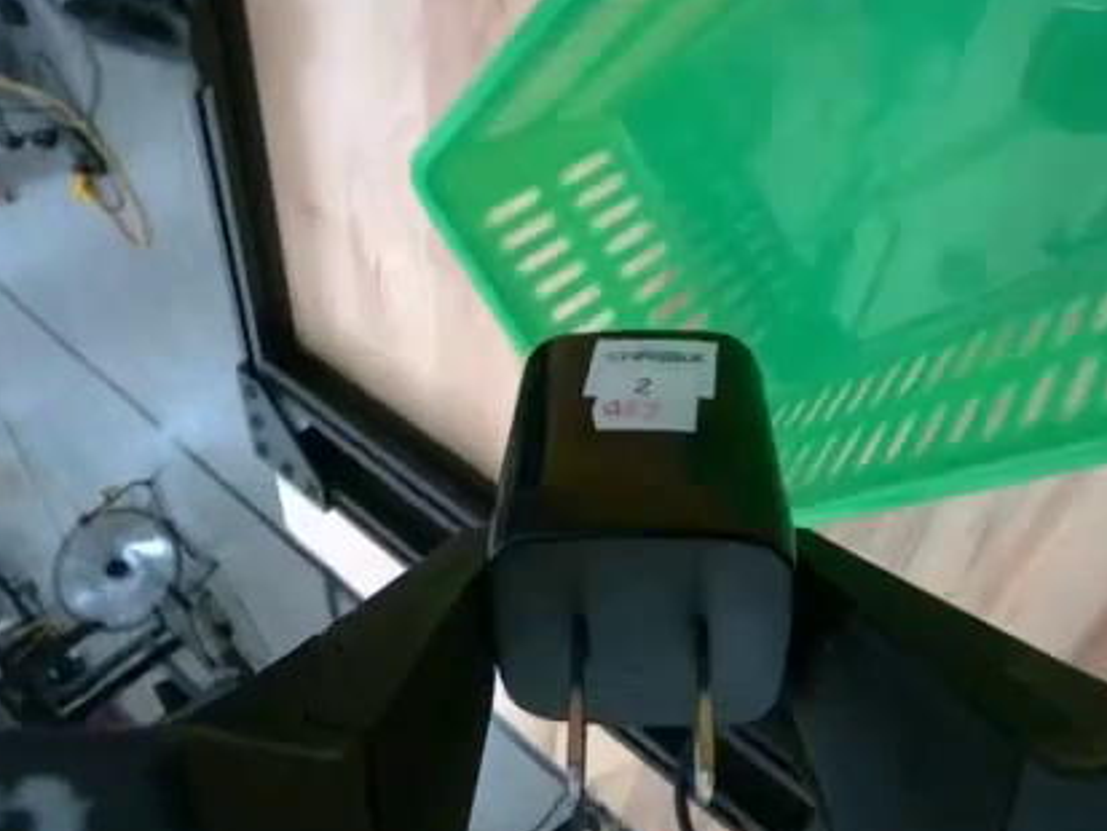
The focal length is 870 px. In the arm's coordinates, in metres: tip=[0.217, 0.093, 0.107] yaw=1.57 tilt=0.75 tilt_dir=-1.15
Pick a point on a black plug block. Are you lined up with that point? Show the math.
Black plug block: at (636, 475)
Where the gripper would land if it went straight down: (643, 571)
Gap right in the image ≈ 0.002 m
Gap up in the image ≈ 0.020 m
Image right, in the arm's axes = (cos(yaw), sin(yaw)) = (cos(1.57), sin(1.57)) = (0.001, 1.000)
Image up, in the arm's axes = (-sin(yaw), cos(yaw)) = (-1.000, 0.001)
Move = gap right × image right + gap up × image up = 0.002 × (0.001, 1.000) + 0.020 × (-1.000, 0.001) = (-0.020, 0.002) m
New position = tip + move = (0.217, 0.093) + (-0.020, 0.002) = (0.197, 0.095) m
Length of the move = √((-0.020)² + 0.002²) = 0.02010 m
Lined up (within 0.02 m)? 0.02010 ≥ 0.02, so no
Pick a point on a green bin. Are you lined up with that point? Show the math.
Green bin: at (909, 223)
Where the gripper would land if it went straight down: (643, 571)
Gap right in the image ≈ -0.017 m, ignoring height (the point only appears right of the landing spot because of the viewpoint)
Gap up in the image ≈ 0.000 m
Image right, in the arm's axes = (cos(yaw), sin(yaw)) = (cos(1.57), sin(1.57)) = (0.001, 1.000)
Image up, in the arm's axes = (-sin(yaw), cos(yaw)) = (-1.000, 0.001)
Move = gap right × image right + gap up × image up = -0.017 × (0.001, 1.000) + 0.000 × (-1.000, 0.001) = (0.000, -0.017) m
New position = tip + move = (0.217, 0.093) + (0.000, -0.017) = (0.217, 0.076) m
Length of the move = √(0.000² + (-0.017)²) = 0.017 m
Lined up (within 0.02 m)? 0.017 < 0.02, so yes
